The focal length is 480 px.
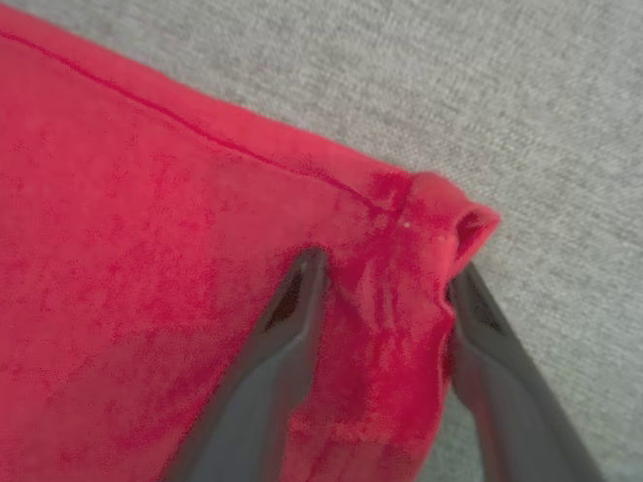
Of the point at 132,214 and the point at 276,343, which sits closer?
the point at 276,343

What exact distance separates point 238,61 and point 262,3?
13 millimetres

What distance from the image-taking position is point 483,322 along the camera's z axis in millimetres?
85

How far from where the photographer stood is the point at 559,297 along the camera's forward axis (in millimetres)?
95

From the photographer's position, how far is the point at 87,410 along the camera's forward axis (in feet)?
0.345

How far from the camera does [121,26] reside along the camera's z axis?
9.6 cm

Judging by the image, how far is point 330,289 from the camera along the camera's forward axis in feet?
0.328

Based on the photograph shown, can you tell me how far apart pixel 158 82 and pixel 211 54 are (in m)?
0.012

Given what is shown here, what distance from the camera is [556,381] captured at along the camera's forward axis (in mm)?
95

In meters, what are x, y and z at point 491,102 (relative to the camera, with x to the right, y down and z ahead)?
(0.035, -0.028, 0.093)

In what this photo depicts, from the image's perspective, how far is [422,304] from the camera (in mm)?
94

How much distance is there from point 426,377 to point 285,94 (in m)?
0.064

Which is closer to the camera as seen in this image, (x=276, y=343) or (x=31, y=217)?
(x=276, y=343)

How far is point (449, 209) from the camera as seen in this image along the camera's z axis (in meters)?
0.095

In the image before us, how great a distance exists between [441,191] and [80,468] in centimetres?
9.6

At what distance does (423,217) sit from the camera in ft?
0.315

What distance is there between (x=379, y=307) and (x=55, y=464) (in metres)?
0.076

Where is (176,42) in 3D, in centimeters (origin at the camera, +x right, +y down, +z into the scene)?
(-2.9, -4.0, 9.5)

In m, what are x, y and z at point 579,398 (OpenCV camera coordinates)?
(0.053, 0.033, 0.095)
